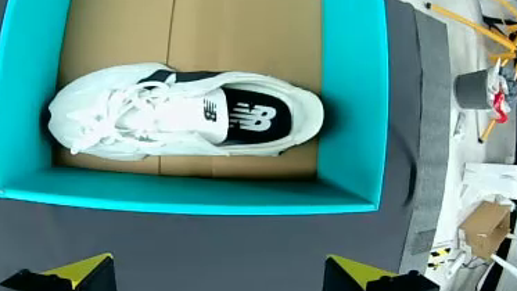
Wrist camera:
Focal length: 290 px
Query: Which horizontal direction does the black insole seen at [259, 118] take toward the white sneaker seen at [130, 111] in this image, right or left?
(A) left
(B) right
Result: (A)
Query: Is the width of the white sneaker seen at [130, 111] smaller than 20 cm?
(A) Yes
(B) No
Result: (A)
